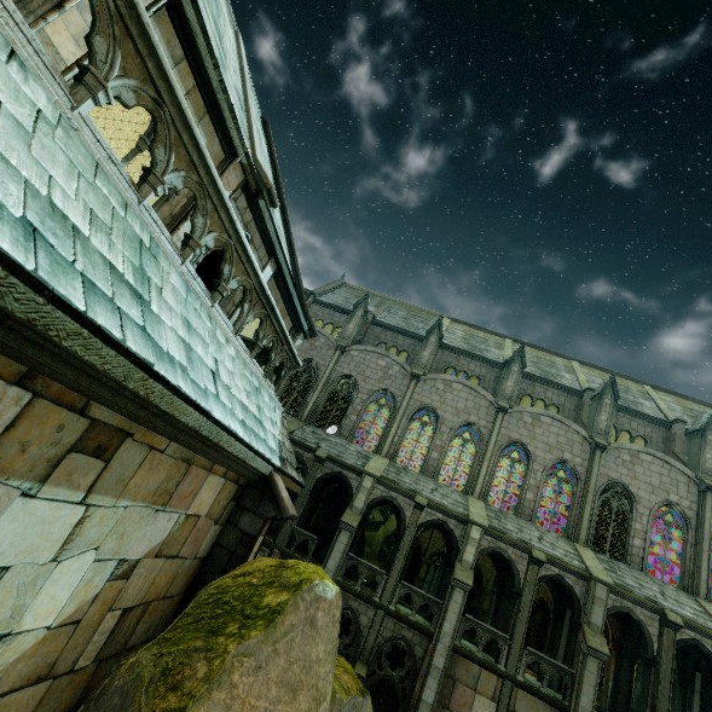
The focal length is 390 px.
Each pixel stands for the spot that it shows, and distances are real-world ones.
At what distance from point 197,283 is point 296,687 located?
200 inches

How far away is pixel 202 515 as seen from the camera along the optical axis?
6.03 meters

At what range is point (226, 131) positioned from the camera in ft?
25.8

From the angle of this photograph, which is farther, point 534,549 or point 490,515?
point 490,515

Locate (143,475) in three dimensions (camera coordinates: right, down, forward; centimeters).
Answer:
(-240, 135, 435)

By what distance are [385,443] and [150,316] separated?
894 inches

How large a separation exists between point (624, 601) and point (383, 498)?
1222cm

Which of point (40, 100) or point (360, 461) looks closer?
point (40, 100)

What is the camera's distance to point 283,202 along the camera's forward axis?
15133 mm

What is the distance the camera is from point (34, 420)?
2913 millimetres

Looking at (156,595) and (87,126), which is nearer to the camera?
(87,126)

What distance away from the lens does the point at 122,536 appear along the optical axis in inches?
173

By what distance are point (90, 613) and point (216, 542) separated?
2.53 m

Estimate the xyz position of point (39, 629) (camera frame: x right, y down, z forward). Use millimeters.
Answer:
(-3056, 2631, 3723)

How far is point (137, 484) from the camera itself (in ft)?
14.1

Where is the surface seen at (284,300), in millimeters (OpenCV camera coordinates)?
(-2424, -1888, 13037)

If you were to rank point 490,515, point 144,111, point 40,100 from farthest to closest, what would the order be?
1. point 490,515
2. point 144,111
3. point 40,100

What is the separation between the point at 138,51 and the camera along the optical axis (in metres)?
3.54

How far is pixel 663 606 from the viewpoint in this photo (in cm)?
1850

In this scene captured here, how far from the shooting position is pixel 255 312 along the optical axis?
7.12 meters

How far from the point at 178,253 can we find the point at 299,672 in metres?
5.17

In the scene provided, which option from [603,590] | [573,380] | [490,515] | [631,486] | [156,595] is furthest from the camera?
[573,380]

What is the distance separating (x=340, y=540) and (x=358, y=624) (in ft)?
12.2
